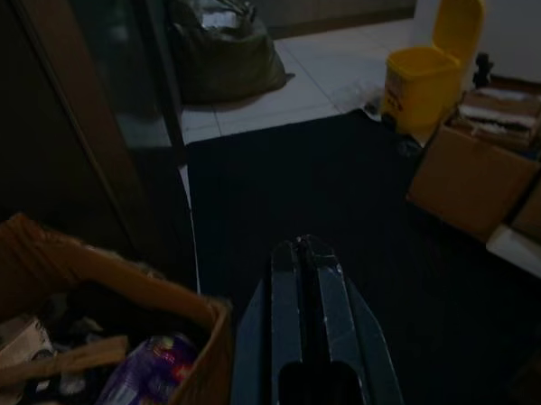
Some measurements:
Q1. Tell me the distance from the camera to the surface at x=520, y=134. Measure in millimeters. A rough figure will do. Tell me briefly.
A1. About 869 millimeters from the camera.

Q2. Is the surface at x=91, y=359 in front of the surface at x=220, y=8, as seen from the camera? Return a boolean.
A2. True

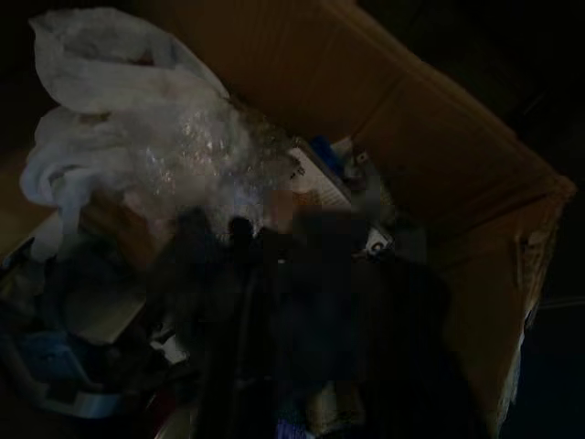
Q3. Tell me the distance from the camera to the surface at x=10, y=158. Measure in millimeters. A rough figure will do. Tell me briefly.
A3. About 308 millimeters from the camera.

Q4. Is the surface at x=58, y=365 in front of the surface at x=119, y=79, as seen from the camera? Return a boolean.
A4. True

